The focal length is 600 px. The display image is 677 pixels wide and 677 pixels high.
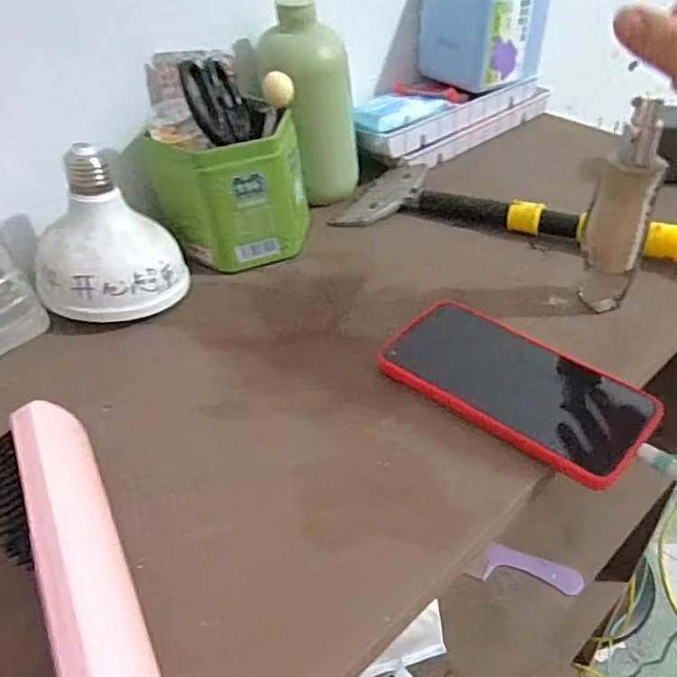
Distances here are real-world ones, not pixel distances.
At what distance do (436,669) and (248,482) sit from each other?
368 mm

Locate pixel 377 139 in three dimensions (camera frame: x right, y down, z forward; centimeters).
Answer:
(3.8, -16.9, 55.4)

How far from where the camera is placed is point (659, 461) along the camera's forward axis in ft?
0.975

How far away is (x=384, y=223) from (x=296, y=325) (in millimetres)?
144

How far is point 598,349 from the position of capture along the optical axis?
391 mm

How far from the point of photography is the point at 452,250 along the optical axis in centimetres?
48.3

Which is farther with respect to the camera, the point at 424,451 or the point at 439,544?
the point at 424,451

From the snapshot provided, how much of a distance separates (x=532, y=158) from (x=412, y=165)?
12.4cm

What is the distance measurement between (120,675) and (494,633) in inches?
18.65

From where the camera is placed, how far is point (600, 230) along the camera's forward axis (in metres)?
0.383

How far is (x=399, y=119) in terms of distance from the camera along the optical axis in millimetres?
556

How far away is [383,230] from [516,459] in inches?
10.05

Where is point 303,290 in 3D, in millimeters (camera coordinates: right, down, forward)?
(-23, -32, 462)

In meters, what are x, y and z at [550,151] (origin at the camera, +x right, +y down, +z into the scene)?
(0.215, -0.185, 0.611)

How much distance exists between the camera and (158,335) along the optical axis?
438 millimetres

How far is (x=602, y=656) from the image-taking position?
1201 mm

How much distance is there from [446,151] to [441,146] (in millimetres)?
14

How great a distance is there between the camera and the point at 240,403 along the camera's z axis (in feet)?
1.230

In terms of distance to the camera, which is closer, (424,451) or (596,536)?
(424,451)

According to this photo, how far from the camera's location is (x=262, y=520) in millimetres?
312

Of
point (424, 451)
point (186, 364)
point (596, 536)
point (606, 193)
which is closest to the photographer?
point (424, 451)

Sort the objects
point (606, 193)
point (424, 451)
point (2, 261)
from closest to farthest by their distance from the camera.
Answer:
point (424, 451)
point (606, 193)
point (2, 261)

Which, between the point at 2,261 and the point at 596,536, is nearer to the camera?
the point at 2,261
